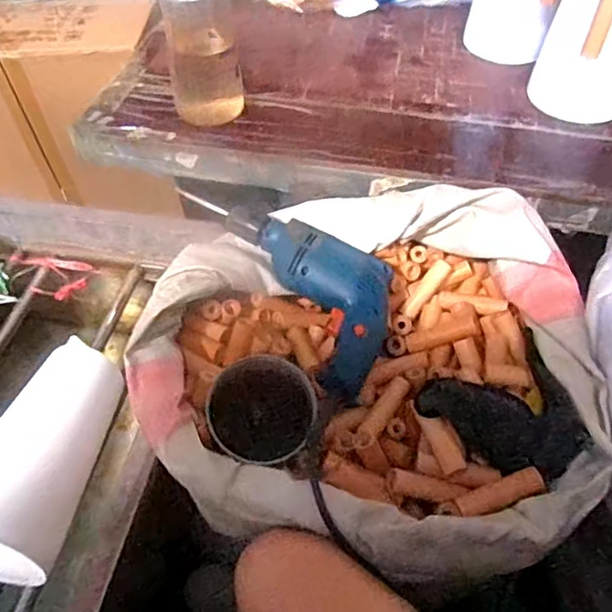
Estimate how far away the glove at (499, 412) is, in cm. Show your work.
Edges: (433, 379), (553, 483)
Real size: about 15.3 cm
Size in the image = sqrt((553 - 433)^2 + (483 - 379)^2) = 159 px
Focal length: about 570 px
Depth = focal length * real size / size in the image = 570 * 15.3 / 159 = 54.8 cm
